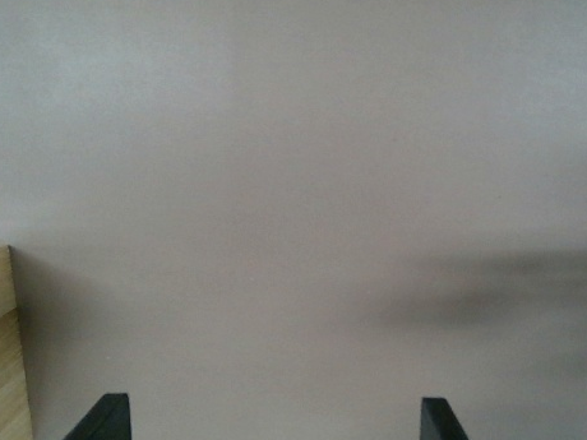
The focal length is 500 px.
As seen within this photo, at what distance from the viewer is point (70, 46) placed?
1.713 feet

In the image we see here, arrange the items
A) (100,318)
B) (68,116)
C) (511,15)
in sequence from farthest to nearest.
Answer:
(100,318), (68,116), (511,15)

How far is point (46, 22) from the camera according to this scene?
519 mm

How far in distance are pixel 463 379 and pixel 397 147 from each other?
27.8 cm

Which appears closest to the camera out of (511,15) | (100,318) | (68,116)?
(511,15)

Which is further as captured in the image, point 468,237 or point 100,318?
point 100,318

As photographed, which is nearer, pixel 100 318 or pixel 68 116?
pixel 68 116

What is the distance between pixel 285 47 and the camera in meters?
0.509

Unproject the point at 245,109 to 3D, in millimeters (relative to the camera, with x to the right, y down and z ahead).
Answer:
(-50, -116, 522)

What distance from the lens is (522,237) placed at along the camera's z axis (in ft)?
1.728

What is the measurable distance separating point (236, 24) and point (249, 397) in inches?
16.33

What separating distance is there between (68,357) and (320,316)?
30.2 cm

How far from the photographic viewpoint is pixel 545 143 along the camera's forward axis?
1.668 ft

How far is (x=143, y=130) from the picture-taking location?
53.3 cm

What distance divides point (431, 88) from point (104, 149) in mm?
353

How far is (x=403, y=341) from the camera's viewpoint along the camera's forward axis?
55.6 centimetres

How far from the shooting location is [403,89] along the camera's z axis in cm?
50.8

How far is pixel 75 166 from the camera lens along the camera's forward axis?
54.4 centimetres

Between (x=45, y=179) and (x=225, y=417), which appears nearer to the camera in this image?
(x=45, y=179)

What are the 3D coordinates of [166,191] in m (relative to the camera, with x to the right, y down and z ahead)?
(-0.137, -0.030, 0.543)

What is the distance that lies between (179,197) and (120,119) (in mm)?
102

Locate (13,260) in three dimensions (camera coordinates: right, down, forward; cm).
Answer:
(-31.7, 4.6, 56.8)

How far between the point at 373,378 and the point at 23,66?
0.512 metres
